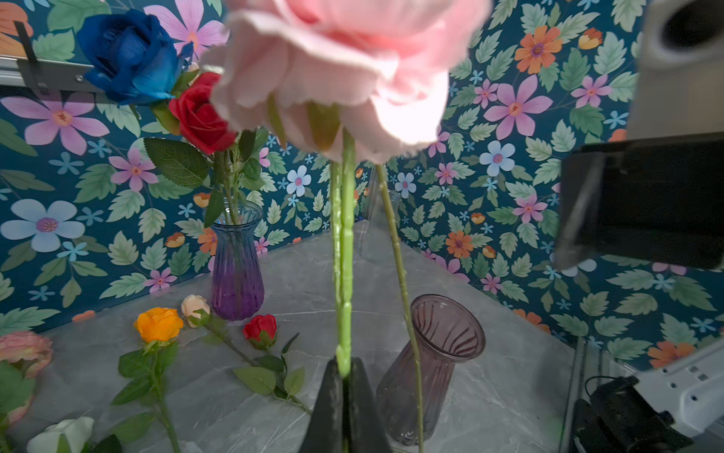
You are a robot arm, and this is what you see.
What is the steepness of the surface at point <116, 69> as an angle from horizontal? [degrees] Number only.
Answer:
80
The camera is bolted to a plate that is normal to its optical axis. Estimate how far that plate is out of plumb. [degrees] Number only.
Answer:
28
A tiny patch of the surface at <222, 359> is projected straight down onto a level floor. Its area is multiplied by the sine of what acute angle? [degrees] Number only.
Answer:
90
